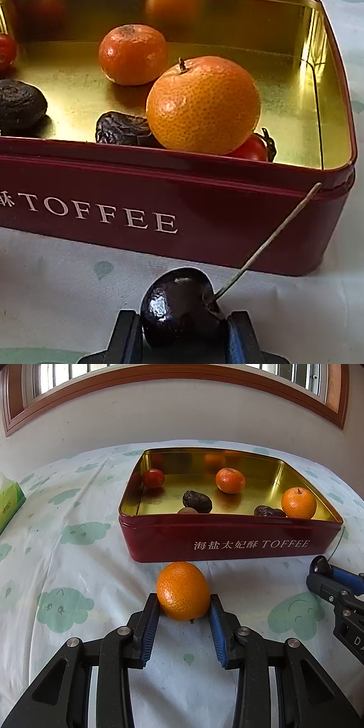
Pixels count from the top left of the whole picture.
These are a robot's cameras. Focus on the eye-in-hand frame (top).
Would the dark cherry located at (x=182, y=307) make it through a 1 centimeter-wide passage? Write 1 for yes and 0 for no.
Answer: 0
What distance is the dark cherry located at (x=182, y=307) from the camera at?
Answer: ~0.112 meters
